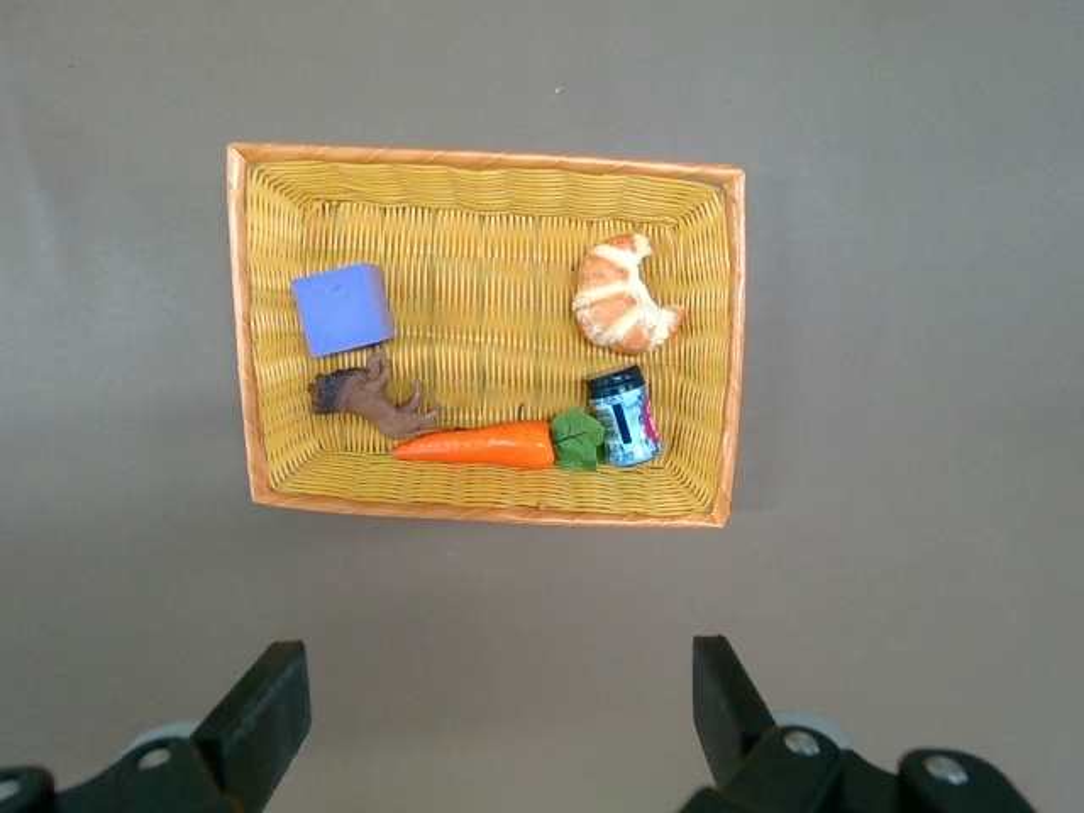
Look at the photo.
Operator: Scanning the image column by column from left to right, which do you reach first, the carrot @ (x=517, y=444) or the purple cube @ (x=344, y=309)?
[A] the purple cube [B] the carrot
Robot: [A] the purple cube
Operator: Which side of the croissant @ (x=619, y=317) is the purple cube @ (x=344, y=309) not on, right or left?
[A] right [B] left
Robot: [A] right
